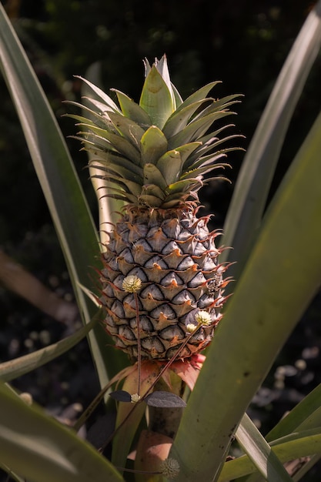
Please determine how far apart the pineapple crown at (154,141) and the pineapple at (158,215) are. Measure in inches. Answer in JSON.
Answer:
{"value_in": 2.8}
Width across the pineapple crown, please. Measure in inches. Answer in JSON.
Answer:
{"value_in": 5.3}
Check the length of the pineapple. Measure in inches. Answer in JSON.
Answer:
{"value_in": 10.2}
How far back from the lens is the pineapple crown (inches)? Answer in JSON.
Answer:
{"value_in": 25.7}
